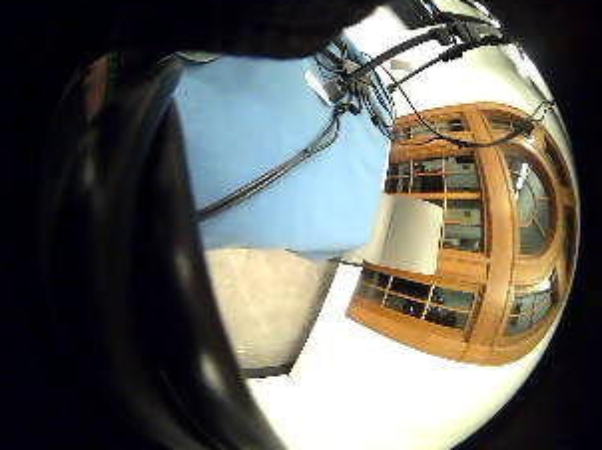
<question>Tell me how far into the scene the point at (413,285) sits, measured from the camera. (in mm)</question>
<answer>1055 millimeters</answer>
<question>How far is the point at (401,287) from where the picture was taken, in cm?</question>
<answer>113 centimeters</answer>
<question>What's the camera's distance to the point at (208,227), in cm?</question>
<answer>11 centimeters</answer>
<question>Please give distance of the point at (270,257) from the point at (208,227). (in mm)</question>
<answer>882 millimeters</answer>
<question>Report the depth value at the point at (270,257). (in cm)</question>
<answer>96 centimeters</answer>
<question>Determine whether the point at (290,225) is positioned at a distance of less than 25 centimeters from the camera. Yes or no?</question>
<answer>yes</answer>
